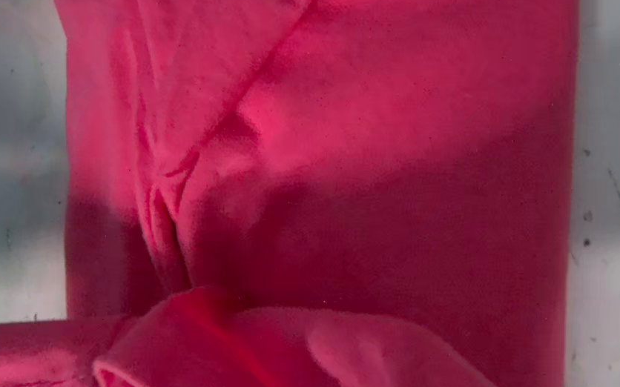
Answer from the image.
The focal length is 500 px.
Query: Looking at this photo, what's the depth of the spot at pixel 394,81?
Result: Approx. 144 mm.
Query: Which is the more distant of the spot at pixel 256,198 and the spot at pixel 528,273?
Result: The spot at pixel 256,198.
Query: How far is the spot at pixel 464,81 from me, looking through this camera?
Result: Approx. 136 mm.
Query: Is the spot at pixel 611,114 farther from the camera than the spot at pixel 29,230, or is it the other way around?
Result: The spot at pixel 29,230.
